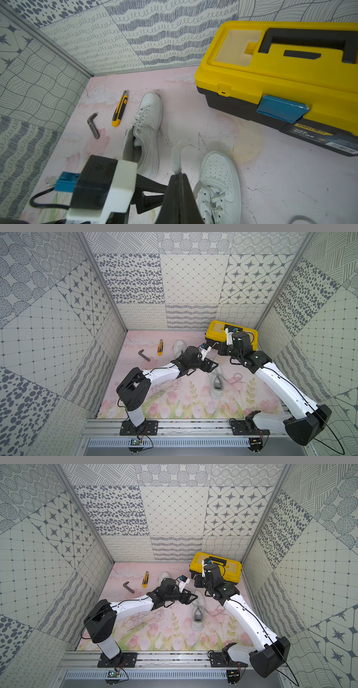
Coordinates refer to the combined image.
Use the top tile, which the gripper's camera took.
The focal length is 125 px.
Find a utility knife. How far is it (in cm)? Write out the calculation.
Position in the image: (120, 108)
Opposite edges: (113, 126), (127, 90)
Span in the image = sqrt((127 - 113)**2 + (126 - 90)**2) = 39 px
True span ~ 16.0 cm
Depth = focal length * true span / span in the image = 125 * 16.0 / 39 = 51.3 cm
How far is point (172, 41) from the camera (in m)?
0.482
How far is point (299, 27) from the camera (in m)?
0.236
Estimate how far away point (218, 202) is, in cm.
25.4
